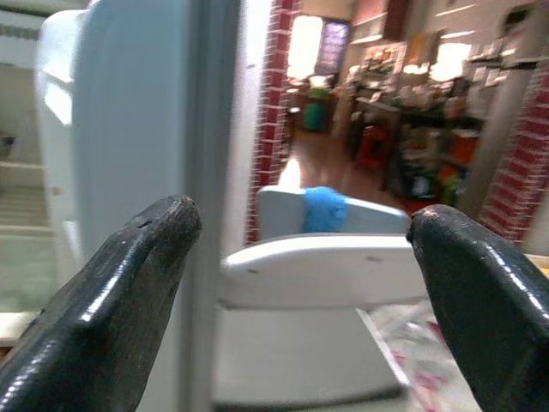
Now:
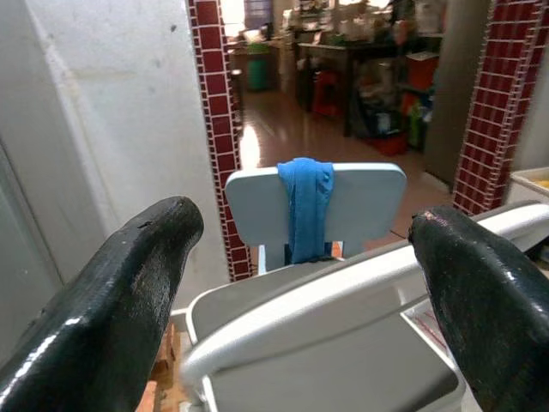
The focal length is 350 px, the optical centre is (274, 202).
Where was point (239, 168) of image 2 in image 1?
[272, 187]
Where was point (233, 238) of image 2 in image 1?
hidden
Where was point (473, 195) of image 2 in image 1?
hidden
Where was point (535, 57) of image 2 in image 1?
out of view
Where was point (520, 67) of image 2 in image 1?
out of view
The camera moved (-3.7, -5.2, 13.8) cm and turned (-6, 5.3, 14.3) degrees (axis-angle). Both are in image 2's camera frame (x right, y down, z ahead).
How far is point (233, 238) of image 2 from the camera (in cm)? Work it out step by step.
Match in image 1: hidden, so can't triangulate
Depth ≈ 104.3 cm
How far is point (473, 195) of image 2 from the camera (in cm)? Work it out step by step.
Match in image 1: hidden, so can't triangulate
Depth ≈ 128.0 cm
